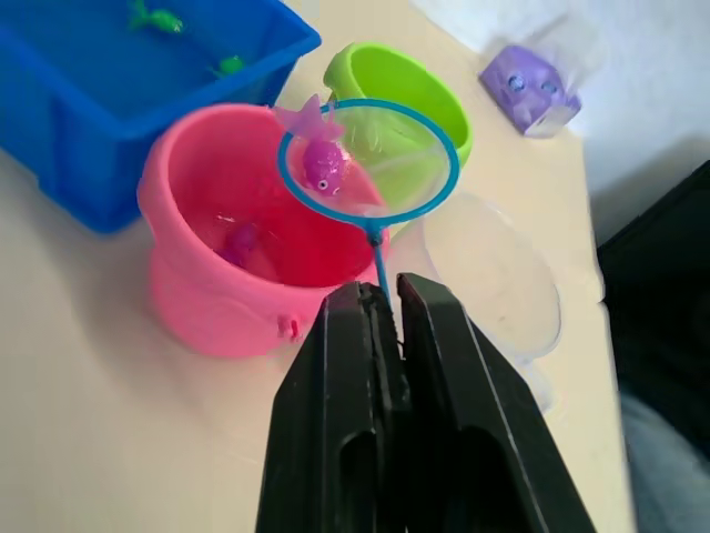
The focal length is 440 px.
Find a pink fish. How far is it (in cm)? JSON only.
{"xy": [324, 158], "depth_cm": 17.9}
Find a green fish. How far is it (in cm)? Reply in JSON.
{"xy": [161, 19], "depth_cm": 32.9}
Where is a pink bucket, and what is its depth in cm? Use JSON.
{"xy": [211, 302], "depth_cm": 17.8}
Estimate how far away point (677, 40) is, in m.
0.673
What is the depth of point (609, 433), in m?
0.398
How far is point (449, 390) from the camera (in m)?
0.059
